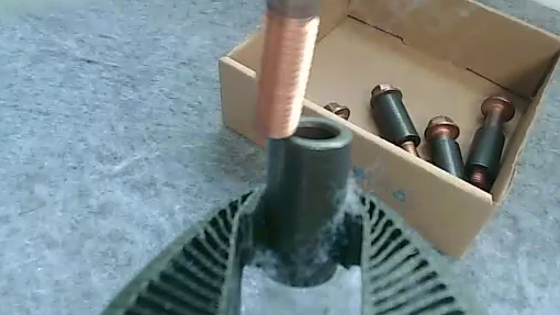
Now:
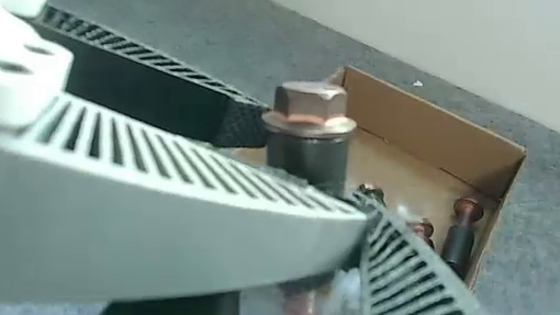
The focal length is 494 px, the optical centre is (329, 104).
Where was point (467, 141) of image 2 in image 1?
[497, 34]
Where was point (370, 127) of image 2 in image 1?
[387, 27]
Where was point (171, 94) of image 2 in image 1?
moved
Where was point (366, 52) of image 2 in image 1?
out of view
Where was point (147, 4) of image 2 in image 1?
out of view
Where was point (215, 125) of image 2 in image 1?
moved
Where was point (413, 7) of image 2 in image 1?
out of view
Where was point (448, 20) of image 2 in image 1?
out of view
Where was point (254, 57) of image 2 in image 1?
out of view
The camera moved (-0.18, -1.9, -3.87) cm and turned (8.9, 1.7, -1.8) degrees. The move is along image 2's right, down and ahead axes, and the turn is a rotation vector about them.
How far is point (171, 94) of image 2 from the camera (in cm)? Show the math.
In image 1: it moved, so can't triangulate
Depth by eye ≈ 12.0 cm
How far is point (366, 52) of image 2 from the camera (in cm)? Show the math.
In image 1: out of view, so can't triangulate
Depth by eye ≈ 55.7 cm
